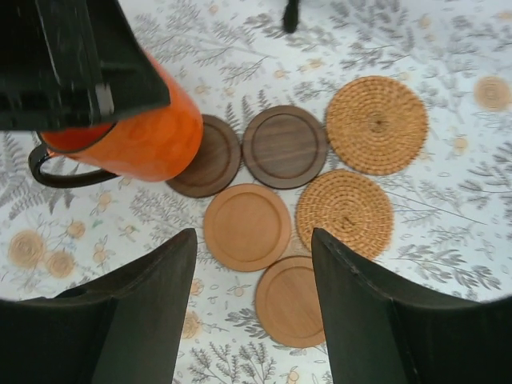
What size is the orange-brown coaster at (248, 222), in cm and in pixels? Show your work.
Physical size ≈ 8.8 cm
Edge pixels: (247, 184), (247, 271)
Size in pixels = 271 - 184 = 87 px
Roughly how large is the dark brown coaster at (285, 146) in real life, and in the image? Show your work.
Physical size ≈ 8.8 cm
Edge pixels: (242, 147), (327, 147)
Size in pixels = 327 - 242 = 85 px
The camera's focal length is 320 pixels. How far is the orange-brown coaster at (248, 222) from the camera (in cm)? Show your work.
Distance = focal length × physical size / size in pixels = 320 × 8.8 / 87 = 32.4 cm
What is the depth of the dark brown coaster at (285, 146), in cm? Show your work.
Distance = focal length × physical size / size in pixels = 320 × 8.8 / 85 = 33.1 cm
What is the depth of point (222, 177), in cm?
32.7
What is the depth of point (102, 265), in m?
0.327
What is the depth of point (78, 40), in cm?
10.6
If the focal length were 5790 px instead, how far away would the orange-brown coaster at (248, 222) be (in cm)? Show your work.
Distance = focal length × physical size / size in pixels = 5790 × 8.8 / 87 = 585.7 cm
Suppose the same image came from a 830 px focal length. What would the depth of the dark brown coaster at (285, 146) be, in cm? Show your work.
Distance = focal length × physical size / size in pixels = 830 × 8.8 / 85 = 85.9 cm
